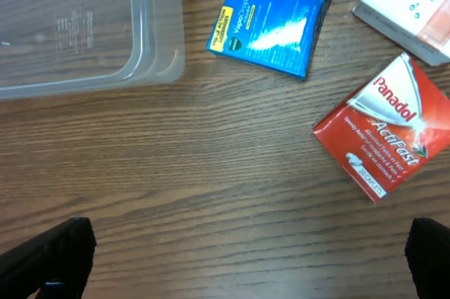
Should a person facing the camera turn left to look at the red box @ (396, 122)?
yes

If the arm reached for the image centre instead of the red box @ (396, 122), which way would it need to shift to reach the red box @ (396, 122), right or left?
right

